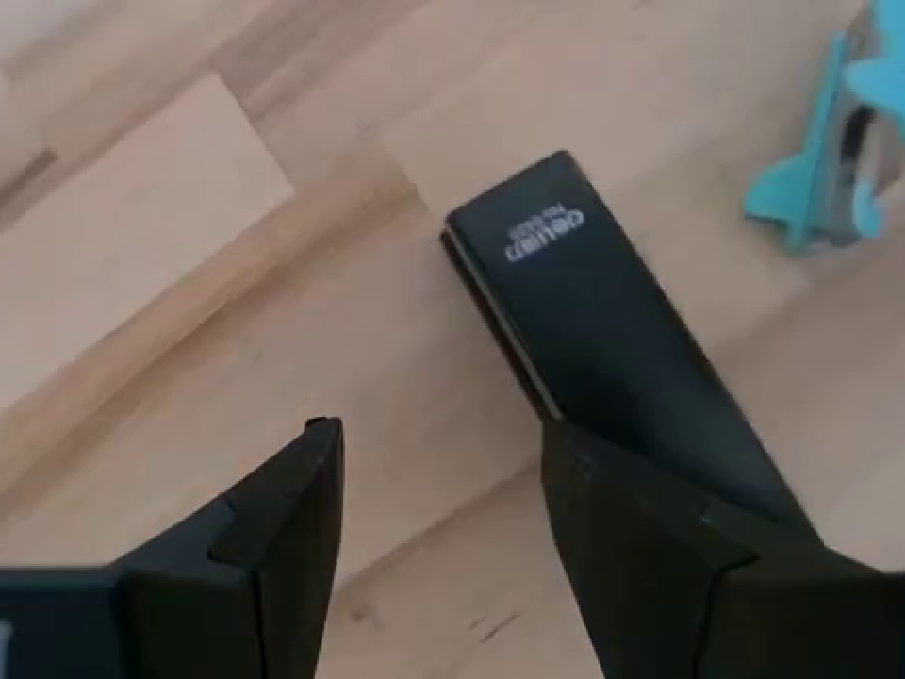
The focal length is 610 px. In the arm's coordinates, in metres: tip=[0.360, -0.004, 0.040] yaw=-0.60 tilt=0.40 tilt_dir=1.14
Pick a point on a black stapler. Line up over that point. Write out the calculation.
Black stapler: pixel (611, 340)
Where the gripper would land: (445, 427)
Error right in the picture ~ 0.031 m
Error up in the picture ~ 0.020 m
Picture right, in the arm's axes = (cos(yaw), sin(yaw)) = (cos(-0.60), sin(-0.60)) = (0.825, -0.565)
Picture up, in the arm's axes = (-sin(yaw), cos(yaw)) = (0.565, 0.825)
Move = error right * picture right + error up * picture up = 0.031 * (0.825, -0.565) + 0.020 * (0.565, 0.825) = (0.037, -0.001) m
Target = tip + move = (0.360, -0.004) + (0.037, -0.001) = (0.397, -0.005) m
Distance to move = sqrt(0.037**2 + (-0.001)**2) = 0.037 m
Lined up already (within 0.02 m)? 0.037 >= 0.02, so no
